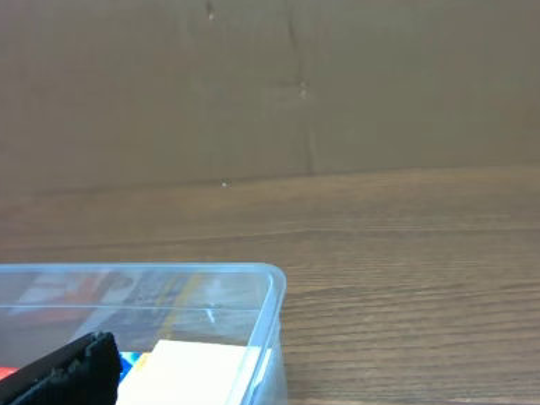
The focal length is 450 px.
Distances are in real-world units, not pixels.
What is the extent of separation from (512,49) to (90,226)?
56.9cm

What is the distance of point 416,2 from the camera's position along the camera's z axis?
0.502 meters

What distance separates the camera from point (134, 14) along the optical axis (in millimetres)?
585

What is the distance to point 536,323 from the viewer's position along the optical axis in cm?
32.2

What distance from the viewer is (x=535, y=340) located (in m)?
0.310

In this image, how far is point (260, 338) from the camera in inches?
9.33

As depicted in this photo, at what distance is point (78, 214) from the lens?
2.158 feet

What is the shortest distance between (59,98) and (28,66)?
0.054m

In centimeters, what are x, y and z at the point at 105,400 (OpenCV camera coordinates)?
(-3.3, 4.0, 9.7)

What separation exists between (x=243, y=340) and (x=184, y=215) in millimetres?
307

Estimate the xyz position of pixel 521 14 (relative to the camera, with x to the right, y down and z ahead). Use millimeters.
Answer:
(288, -216, 480)

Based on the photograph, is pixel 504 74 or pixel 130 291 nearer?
pixel 130 291

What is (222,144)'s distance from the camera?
645 millimetres

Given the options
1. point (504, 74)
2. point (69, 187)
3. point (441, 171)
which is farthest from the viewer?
point (69, 187)

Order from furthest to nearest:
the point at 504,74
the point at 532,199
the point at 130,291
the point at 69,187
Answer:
the point at 69,187, the point at 504,74, the point at 532,199, the point at 130,291

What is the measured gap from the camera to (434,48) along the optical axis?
0.520 m

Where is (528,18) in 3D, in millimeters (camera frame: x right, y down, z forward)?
(297, -212, 480)

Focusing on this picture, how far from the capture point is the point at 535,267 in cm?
37.8

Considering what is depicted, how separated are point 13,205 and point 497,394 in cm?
70.3

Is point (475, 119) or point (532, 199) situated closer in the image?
point (532, 199)

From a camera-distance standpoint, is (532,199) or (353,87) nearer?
(532,199)

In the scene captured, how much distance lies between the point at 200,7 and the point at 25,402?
559mm

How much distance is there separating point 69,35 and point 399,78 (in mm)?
431
